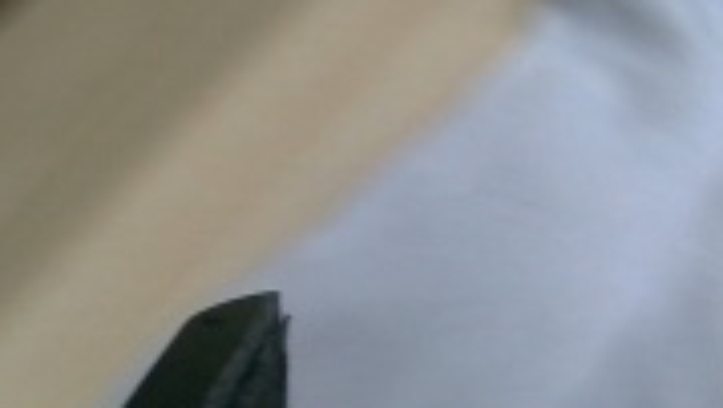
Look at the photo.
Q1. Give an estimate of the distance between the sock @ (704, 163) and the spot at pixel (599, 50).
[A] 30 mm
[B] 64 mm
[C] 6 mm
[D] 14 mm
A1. A

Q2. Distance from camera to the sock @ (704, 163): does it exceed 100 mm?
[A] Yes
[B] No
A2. A

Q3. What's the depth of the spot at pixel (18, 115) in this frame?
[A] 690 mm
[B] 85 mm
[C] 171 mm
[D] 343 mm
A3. C

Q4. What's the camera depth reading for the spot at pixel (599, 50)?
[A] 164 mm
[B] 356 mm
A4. A

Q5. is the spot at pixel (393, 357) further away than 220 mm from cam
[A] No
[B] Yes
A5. A

